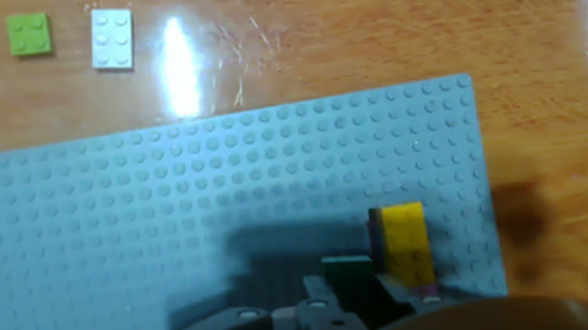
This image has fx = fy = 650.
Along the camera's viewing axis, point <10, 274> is 27 cm out.
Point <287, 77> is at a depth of 28 cm.
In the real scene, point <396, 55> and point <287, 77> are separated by 5 cm, point to point.
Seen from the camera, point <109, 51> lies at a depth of 26 cm.
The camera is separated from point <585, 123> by 30 cm.
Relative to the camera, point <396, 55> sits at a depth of 29 cm.
